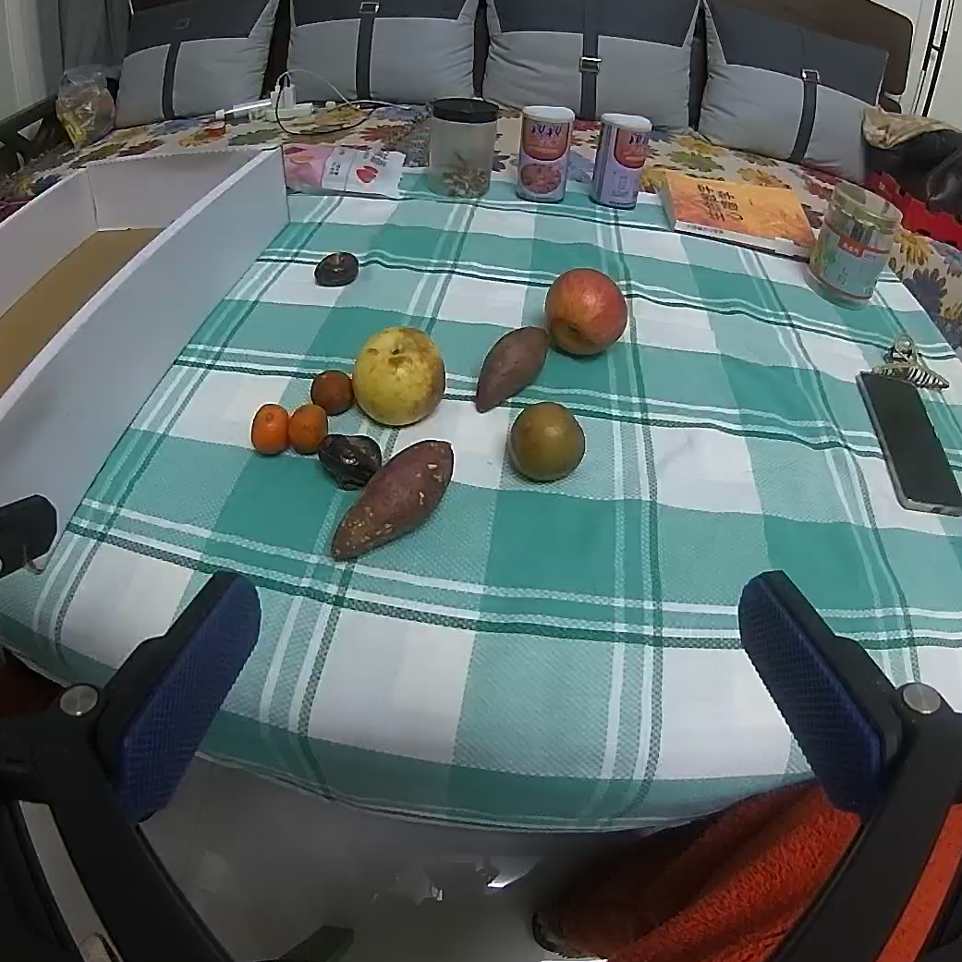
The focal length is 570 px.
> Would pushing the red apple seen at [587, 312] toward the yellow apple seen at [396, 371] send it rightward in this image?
no
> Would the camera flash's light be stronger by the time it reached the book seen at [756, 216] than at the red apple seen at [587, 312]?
no
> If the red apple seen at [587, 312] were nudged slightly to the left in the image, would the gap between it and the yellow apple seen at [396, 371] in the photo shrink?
yes
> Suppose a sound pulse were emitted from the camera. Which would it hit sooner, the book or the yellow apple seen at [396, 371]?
the yellow apple
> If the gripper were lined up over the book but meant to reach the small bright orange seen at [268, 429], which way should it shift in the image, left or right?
left
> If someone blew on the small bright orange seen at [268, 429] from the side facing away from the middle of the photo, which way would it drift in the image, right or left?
right
